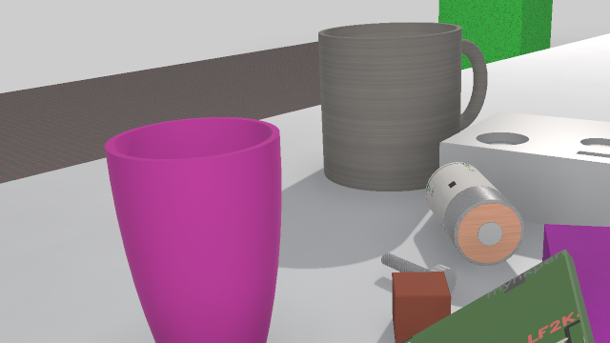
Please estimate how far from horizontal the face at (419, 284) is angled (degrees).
0
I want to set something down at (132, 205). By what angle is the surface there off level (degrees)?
87
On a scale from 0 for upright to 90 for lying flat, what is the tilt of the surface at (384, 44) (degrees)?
0
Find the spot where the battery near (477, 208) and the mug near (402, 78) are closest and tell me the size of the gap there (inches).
2.0
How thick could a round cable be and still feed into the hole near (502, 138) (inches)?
1.1
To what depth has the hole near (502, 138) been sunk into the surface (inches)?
0.2
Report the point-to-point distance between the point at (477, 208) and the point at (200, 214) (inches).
5.9
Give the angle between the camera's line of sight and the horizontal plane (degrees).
17
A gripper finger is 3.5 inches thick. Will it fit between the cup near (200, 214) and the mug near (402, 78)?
Yes
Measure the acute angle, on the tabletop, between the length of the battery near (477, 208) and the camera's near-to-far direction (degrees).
2
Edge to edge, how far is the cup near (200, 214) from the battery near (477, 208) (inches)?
3.9
